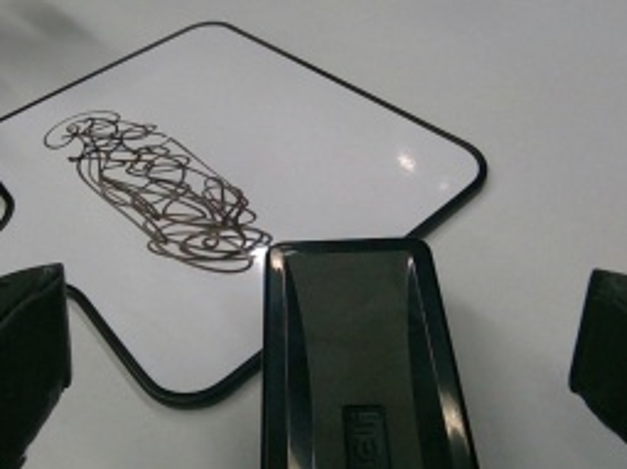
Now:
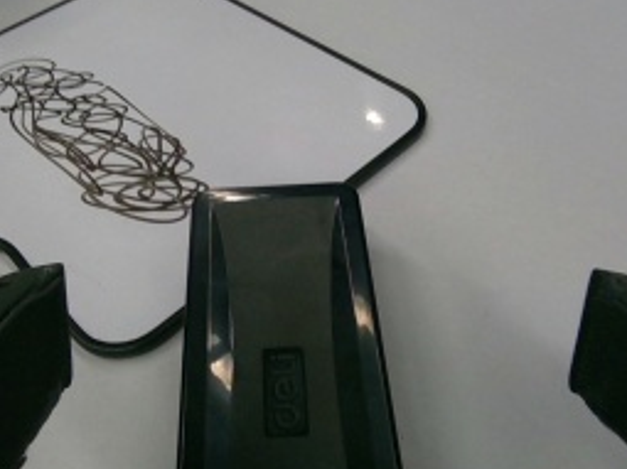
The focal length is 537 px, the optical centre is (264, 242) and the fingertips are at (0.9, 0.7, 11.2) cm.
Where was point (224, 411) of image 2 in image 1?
out of view
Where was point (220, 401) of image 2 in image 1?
[302, 459]
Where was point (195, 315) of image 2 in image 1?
[272, 369]
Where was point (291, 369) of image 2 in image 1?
[372, 428]
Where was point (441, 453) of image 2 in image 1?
out of view
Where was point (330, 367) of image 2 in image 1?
[413, 426]
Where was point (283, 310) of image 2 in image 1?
[362, 366]
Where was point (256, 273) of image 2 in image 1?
[333, 328]
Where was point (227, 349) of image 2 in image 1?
[306, 405]
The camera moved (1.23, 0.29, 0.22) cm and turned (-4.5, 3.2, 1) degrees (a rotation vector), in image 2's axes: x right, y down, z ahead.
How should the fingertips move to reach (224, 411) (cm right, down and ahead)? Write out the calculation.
Same point in image 1: out of view, so can't triangulate
Estimated depth ≈ 12.1 cm
Right of the camera = (x − centre x) × depth / focal length = (224 − 264) × 12.1 / 537 = -0.9 cm
Down from the camera = (y − centre y) × depth / focal length = (411 − 242) × 12.1 / 537 = 3.8 cm
Offset = (right, down, depth) − fingertips = (-0.9, 3.8, 12.1) − (0.9, 0.7, 11.2) = (-1.8, 3.1, 0.9) cm
Would closing now pinch that exact spot? no
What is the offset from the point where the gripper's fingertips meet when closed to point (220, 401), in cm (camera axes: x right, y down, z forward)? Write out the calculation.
Same point in image 1: (302, 459)
Lens distortion: small
Without the rotation = (302, 459) rotated by (4.5, -3.2, -1) degrees = (275, 410)
Parallax in x = 275 − 220 = 55 px
Pixels from centre = 275 − 264 = 11 px
Depth = (focal length × move right − pixels from centre × move ahead) / parallax = (537 × 1.23 − 11 × 0.22) / 55 = (660.51 − 2.42) / 55 = 658.09 / 55 = 12.0 cm
Right of the camera = (x − centre x) × depth / focal length = (220 − 264) × 12.0 / 537 = -1.0 cm
Down from the camera = (y − centre y) × depth / focal length = (401 − 242) × 12.0 / 537 = 3.6 cm
Offset = (right, down, depth) − fingertips = (-1.0, 3.6, 12.0) − (0.9, 0.7, 11.2) = (-1.9, 2.9, 0.8) cm
Would closing now pinch that exact spot? no
